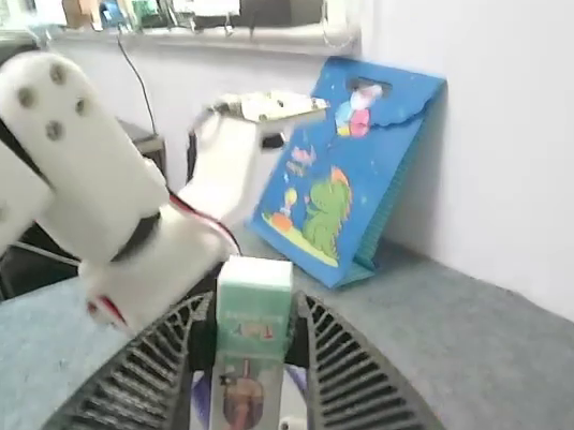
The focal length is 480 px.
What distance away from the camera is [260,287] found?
0.118 meters

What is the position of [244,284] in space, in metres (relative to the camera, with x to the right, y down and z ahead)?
(-0.010, 0.017, 0.118)

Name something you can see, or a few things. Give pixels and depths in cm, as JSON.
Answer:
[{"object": "mint-green eraser", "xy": [253, 296], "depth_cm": 11.8}, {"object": "blue gift bag", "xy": [353, 158], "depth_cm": 59.2}]

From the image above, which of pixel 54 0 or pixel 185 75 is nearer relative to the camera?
pixel 185 75

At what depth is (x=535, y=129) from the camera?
47.8 centimetres

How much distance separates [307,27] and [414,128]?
0.275m

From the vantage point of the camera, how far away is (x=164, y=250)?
17.2 centimetres

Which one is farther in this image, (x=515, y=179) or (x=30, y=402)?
(x=515, y=179)

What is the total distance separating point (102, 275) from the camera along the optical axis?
17.0 cm

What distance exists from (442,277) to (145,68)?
0.911m

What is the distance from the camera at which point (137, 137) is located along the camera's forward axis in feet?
4.036

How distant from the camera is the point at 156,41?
105.5 centimetres

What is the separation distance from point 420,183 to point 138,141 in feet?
2.694

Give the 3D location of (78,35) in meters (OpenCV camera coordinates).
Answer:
(-0.635, -0.547, 1.472)

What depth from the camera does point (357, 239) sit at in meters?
0.559

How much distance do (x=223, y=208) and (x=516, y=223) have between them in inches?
17.01

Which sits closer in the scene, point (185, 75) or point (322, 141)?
point (322, 141)

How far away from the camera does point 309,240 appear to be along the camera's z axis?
0.609 meters
